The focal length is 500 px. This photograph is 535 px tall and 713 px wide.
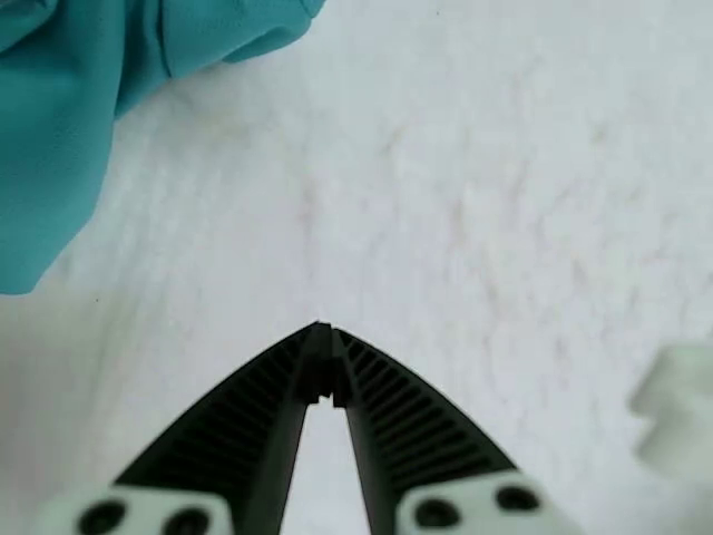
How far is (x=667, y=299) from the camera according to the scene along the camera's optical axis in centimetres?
20.5

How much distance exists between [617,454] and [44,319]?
0.803 ft

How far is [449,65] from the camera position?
0.177 metres

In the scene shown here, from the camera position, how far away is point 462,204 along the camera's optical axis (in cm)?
19.0

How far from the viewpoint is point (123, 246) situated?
0.612 ft

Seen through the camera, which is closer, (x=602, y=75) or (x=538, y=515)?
(x=538, y=515)

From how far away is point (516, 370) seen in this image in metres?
0.210

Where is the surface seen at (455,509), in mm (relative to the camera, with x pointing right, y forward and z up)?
(15, 74, -36)

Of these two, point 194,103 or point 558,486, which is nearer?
point 194,103

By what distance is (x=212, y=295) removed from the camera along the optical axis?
19.4cm

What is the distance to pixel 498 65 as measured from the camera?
17.8cm

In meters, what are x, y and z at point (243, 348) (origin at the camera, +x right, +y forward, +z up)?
(-0.045, 0.200, -0.033)

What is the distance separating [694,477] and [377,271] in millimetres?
178

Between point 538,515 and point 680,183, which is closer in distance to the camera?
point 538,515

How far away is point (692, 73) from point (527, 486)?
0.579ft

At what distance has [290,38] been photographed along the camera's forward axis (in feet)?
0.475

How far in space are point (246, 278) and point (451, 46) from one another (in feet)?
0.367
